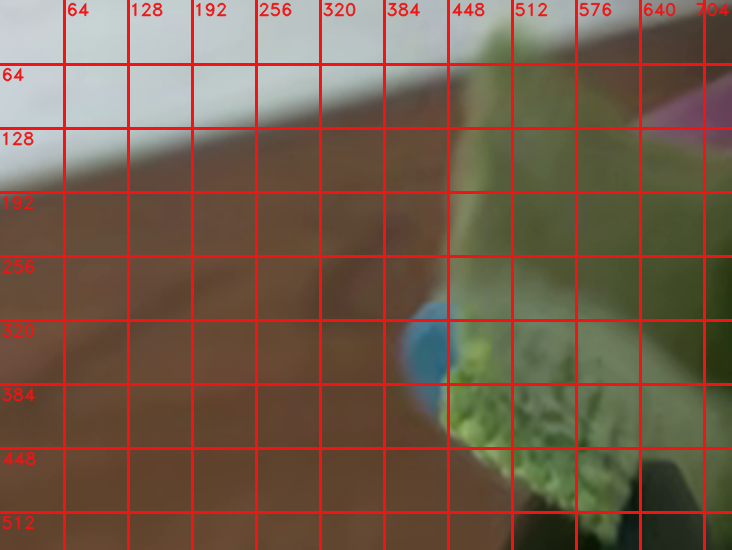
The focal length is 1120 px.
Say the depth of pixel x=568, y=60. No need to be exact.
50 centimeters
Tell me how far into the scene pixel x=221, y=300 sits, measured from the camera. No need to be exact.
50 centimeters
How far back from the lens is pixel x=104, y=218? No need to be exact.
53 centimeters
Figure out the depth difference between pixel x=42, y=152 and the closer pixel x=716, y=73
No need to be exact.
8 centimeters
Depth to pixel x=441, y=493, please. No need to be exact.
43 centimeters
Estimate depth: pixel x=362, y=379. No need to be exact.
46 centimeters
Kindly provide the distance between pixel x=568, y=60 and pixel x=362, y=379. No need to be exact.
17 centimeters
